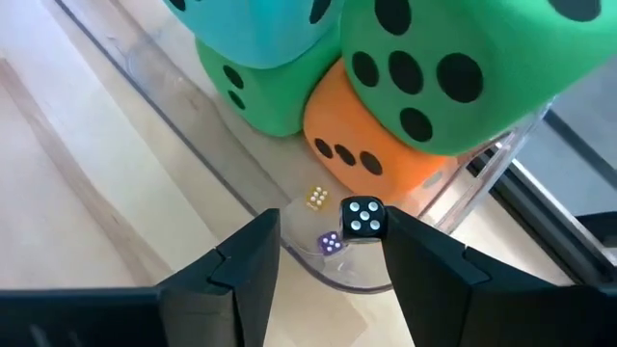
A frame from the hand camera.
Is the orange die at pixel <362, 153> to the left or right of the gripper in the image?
Right

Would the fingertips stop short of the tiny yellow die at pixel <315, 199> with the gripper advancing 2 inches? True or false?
True

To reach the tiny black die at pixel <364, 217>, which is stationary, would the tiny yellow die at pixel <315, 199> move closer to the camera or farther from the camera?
Closer

